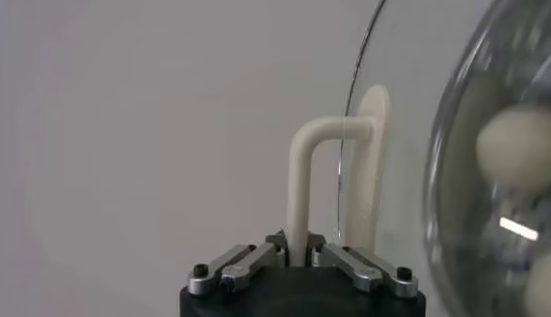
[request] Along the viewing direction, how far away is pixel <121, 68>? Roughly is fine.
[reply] 52 centimetres
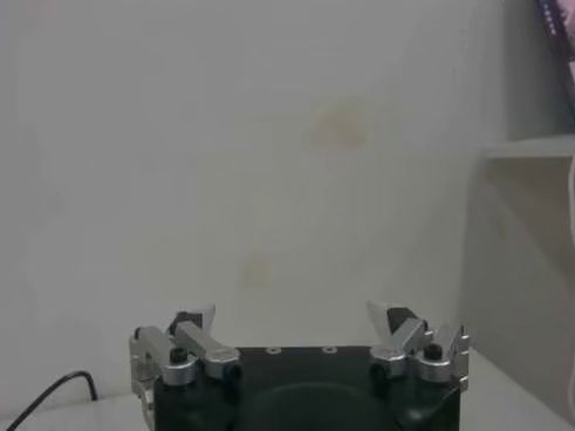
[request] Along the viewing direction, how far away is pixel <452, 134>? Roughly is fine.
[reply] 55 centimetres
